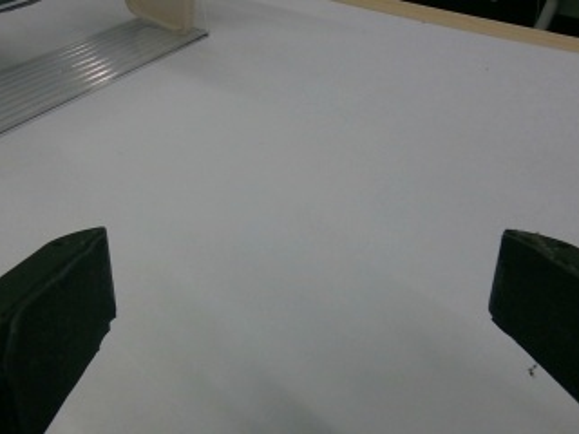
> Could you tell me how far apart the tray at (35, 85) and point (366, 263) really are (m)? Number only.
0.297
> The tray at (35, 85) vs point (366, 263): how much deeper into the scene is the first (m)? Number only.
0.117
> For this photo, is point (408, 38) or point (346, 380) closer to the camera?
point (346, 380)
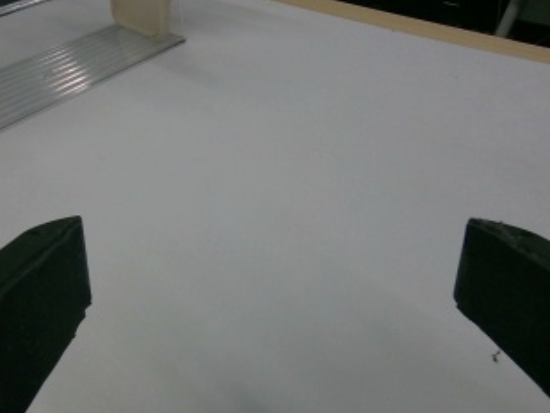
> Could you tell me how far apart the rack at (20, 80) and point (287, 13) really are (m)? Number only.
0.275
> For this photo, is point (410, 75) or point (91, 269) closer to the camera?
point (91, 269)
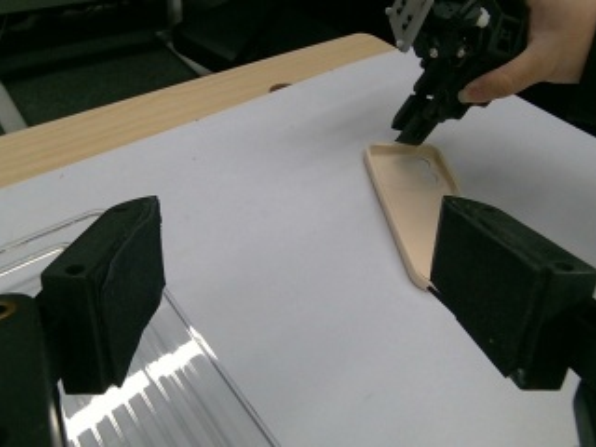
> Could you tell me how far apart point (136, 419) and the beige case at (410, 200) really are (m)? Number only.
0.287
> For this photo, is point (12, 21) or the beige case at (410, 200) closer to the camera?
beige case at (410, 200)
